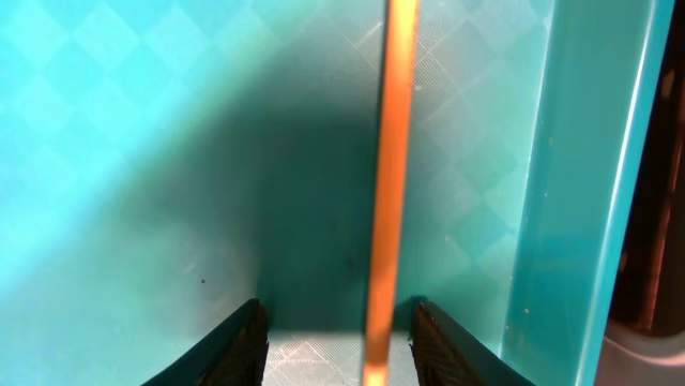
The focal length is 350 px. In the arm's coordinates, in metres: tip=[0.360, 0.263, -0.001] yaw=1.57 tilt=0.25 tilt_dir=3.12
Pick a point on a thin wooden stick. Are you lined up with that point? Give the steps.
Thin wooden stick: pixel (402, 33)
Spot straight below the gripper: (338, 314)
Offset right in the picture ≈ 0.015 m
Offset up in the picture ≈ 0.073 m
Picture right, in the arm's axes = (cos(yaw), sin(yaw)) = (cos(1.57), sin(1.57)) = (0.001, 1.000)
Picture up, in the arm's axes = (-sin(yaw), cos(yaw)) = (-1.000, 0.001)
Move = offset right × picture right + offset up × picture up = 0.015 × (0.001, 1.000) + 0.073 × (-1.000, 0.001) = (-0.073, 0.015) m
New position = tip + move = (0.360, 0.263) + (-0.073, 0.015) = (0.287, 0.278) m
Length of the move = √((-0.073)² + 0.015²) = 0.075 m
Lined up (within 0.02 m)? 0.075 ≥ 0.02, so no
